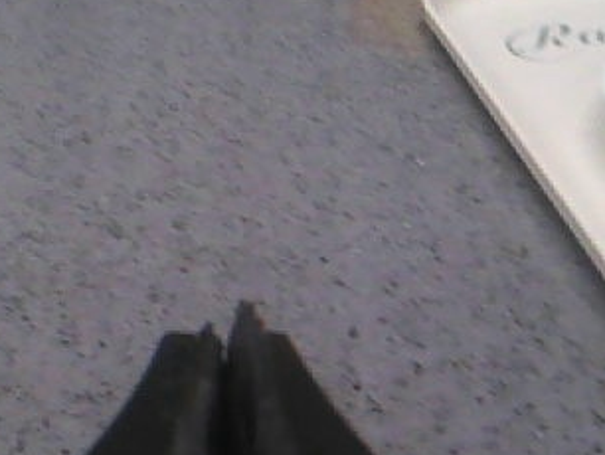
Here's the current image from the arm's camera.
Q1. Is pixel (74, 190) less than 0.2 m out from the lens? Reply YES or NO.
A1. NO

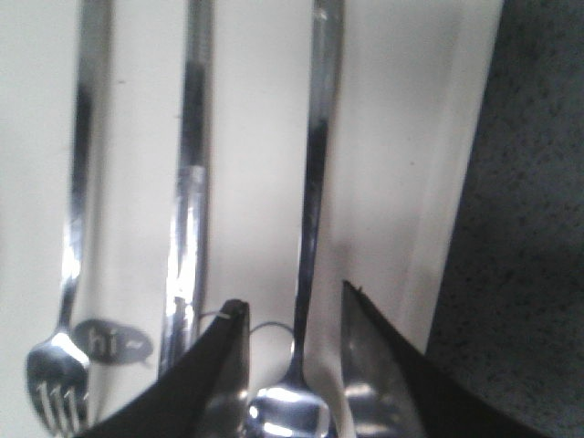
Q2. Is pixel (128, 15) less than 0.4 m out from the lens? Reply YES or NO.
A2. YES

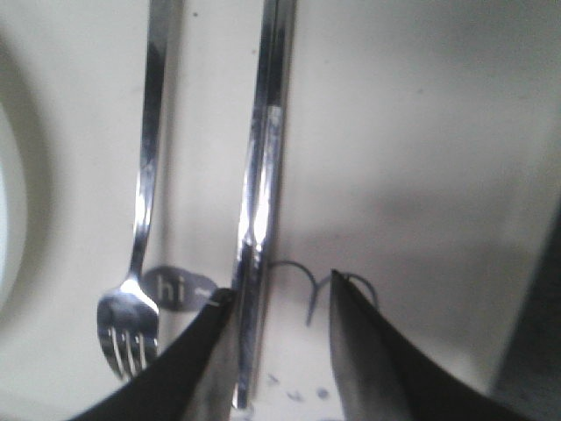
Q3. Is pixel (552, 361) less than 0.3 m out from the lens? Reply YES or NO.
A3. YES

